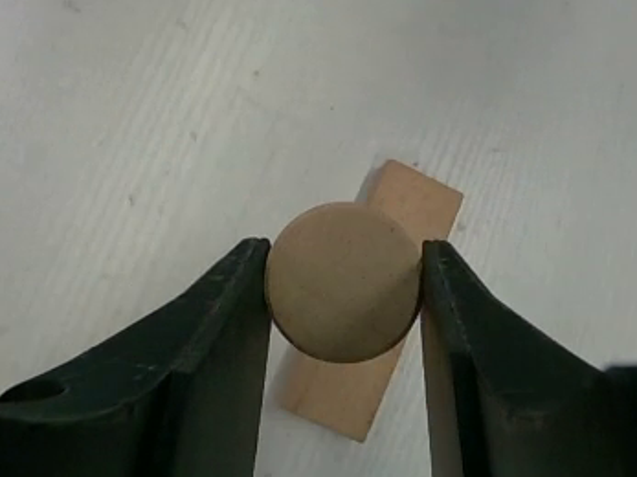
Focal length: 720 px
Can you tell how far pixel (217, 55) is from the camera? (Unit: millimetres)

259 mm.

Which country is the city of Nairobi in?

Kenya

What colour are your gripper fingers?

My gripper fingers are black.

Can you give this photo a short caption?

Gripper holding a round piece above a rectangular block

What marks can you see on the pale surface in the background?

It has a few small dark specks scattered over it.

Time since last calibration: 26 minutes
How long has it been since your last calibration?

26 minutes

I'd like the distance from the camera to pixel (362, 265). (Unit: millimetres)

143 mm.

